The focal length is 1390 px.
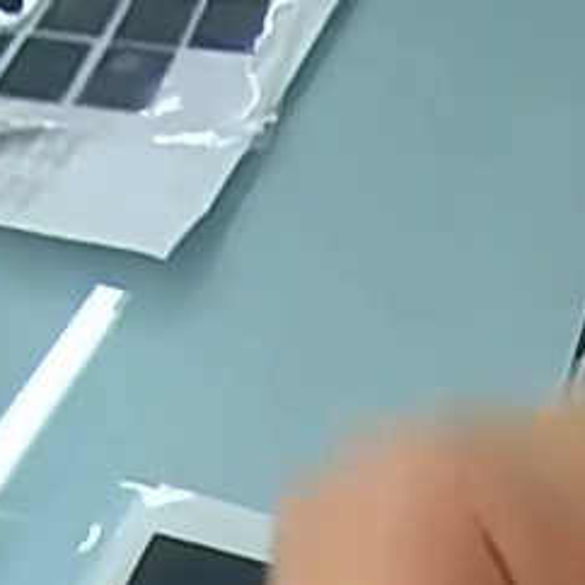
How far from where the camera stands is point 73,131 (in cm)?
46.1

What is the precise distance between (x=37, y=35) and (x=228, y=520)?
244 mm

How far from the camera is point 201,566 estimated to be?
324 millimetres

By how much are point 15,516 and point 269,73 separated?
0.212 meters

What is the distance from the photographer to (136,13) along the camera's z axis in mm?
527

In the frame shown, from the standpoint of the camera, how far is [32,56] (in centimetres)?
50.5

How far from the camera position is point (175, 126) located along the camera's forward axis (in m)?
0.461

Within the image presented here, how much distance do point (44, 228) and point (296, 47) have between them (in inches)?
5.62

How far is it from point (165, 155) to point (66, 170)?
0.104 feet

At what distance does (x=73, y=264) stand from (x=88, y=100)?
9.3 cm

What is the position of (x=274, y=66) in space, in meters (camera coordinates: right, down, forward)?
(-0.006, -0.080, 0.497)

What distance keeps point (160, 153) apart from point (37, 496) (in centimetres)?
14.5

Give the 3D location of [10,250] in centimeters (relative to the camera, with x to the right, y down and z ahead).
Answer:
(-8.3, -1.3, 41.3)

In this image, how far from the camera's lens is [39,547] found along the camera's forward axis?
1.089 feet

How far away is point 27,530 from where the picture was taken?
1.093 ft

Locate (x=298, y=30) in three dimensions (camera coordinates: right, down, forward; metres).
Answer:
(0.002, -0.097, 0.518)

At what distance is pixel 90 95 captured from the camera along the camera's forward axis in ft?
1.577

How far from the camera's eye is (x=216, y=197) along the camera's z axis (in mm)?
431
